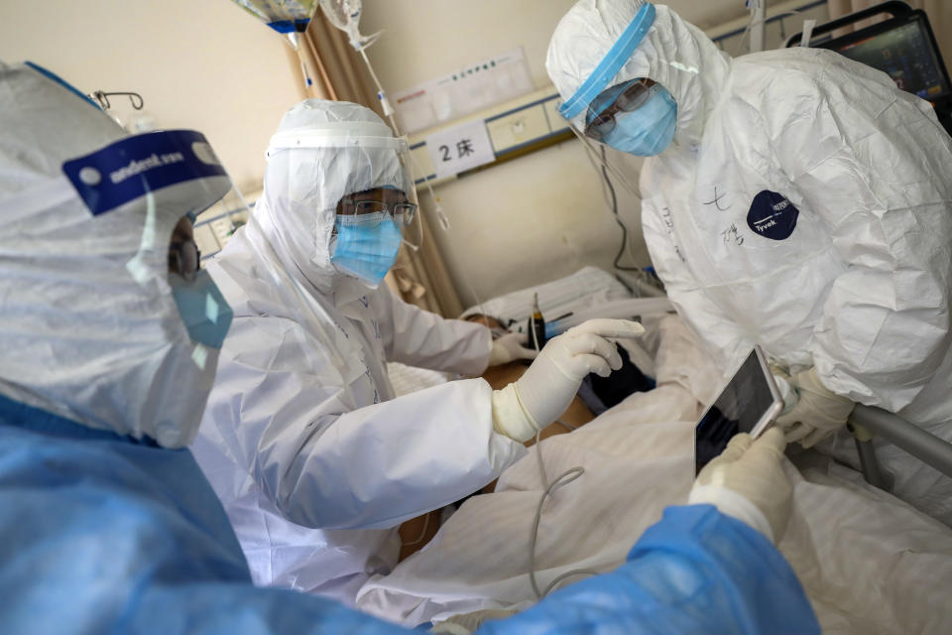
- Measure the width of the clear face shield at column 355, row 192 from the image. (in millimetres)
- 265 mm
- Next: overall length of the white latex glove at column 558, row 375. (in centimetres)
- 23.0 cm
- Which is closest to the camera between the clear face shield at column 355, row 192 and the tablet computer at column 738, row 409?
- The tablet computer
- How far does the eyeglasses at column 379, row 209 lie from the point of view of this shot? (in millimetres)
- 1075 mm
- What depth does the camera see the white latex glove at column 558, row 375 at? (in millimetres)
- 851 mm
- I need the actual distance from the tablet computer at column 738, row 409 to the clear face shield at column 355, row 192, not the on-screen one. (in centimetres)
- 67.6 cm
